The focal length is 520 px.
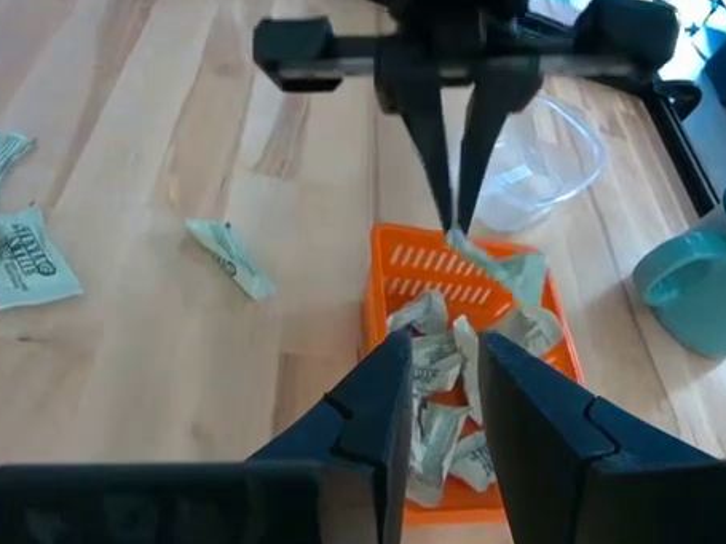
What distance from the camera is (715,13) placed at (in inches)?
139.95

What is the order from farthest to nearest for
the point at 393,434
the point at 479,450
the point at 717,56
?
the point at 717,56
the point at 479,450
the point at 393,434

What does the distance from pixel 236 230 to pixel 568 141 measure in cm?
34.8

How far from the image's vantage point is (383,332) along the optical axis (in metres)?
0.251

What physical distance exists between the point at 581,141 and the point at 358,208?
282mm

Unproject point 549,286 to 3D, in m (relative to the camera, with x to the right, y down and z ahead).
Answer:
(0.109, 0.008, 0.295)

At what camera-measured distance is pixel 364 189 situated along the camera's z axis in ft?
1.237

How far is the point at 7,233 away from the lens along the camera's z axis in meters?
0.272

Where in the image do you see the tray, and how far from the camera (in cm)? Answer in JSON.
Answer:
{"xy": [382, 249], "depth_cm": 29.2}

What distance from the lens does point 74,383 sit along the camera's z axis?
24.7cm

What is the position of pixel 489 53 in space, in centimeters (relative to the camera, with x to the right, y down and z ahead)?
(5.7, -9.8, 22.9)

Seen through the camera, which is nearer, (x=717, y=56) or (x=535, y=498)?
(x=535, y=498)

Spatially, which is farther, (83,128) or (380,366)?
(83,128)

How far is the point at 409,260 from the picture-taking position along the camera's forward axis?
302 mm

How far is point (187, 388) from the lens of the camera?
0.261 metres

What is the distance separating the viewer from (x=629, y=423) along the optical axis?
0.065 metres

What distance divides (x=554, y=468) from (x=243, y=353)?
231mm

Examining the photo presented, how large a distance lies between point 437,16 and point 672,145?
0.460m
